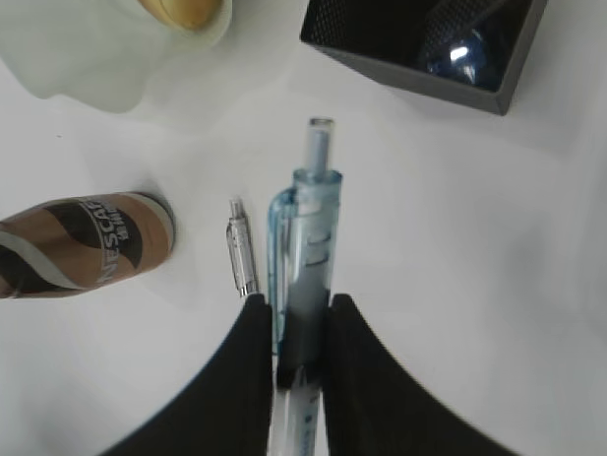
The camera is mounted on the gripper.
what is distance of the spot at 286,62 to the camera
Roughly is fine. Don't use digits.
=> Two hundred eighty-eight millimetres.
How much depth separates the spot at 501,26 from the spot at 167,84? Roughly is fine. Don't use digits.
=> One hundred one millimetres.
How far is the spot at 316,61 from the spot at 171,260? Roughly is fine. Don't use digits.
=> One hundred seventy-two millimetres.
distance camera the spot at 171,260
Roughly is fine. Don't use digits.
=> Three hundred forty-eight millimetres.
